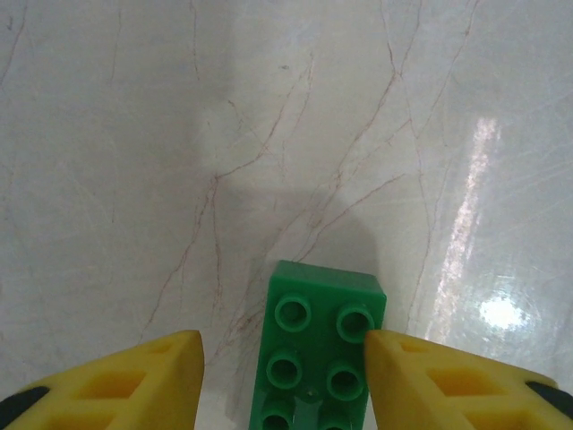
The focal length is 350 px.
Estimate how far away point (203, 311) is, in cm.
11.8
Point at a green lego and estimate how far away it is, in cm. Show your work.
Pixel: (318, 354)
Endpoints: (261, 344), (363, 359)
Size in the image = sqrt((363 - 261)^2 + (359 - 344)^2) = 103 px
Physical size ≈ 2.8 cm
Depth = focal length * physical size / size in the image = 350 * 2.8 / 103 = 9.5 cm
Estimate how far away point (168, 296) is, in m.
0.12
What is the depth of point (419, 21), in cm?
10.1
